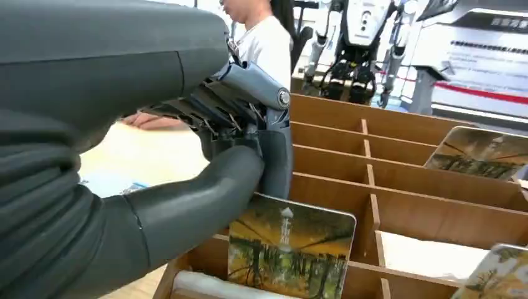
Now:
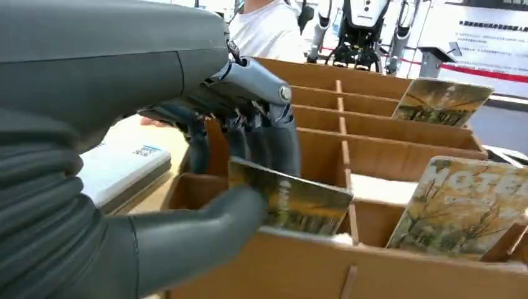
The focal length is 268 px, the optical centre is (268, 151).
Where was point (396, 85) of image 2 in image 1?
[425, 124]
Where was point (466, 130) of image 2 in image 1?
[513, 184]
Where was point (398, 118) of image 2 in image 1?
[431, 167]
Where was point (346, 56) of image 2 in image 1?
[343, 74]
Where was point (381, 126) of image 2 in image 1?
[412, 176]
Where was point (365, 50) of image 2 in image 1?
[362, 68]
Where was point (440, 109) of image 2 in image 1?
[482, 160]
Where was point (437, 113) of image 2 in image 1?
[478, 164]
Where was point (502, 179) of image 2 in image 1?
out of view
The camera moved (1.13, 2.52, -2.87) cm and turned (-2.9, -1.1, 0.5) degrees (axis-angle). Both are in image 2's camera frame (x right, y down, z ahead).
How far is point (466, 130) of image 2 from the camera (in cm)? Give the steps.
Match in image 1: (513, 184)
Lens distortion: small
With the camera's turn undone = (513, 184) rotated by (2.9, 1.1, -0.5) degrees = (522, 169)
Disparity in x = 522 - 466 = 56 px
Pixels from centre = 522 - 268 = 254 px
Depth = (focal length × move right - pixels from centre × move ahead) / disparity = (268 × 1.13 - 254 × (-2.87)) / 56 = (302.84 - (-728.98)) / 56 = 1031.82 / 56 = 18.4 cm
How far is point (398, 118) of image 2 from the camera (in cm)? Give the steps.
Match in image 1: (431, 167)
Lens distortion: small
With the camera's turn undone = (431, 167) rotated by (2.9, 1.1, -0.5) degrees = (438, 152)
Disparity in x = 438 - 398 = 40 px
Pixels from centre = 438 - 268 = 170 px
Depth = (focal length × move right - pixels from centre × move ahead) / disparity = (268 × 1.13 - 170 × (-2.87)) / 40 = (302.84 - (-487.9)) / 40 = 790.74 / 40 = 19.8 cm
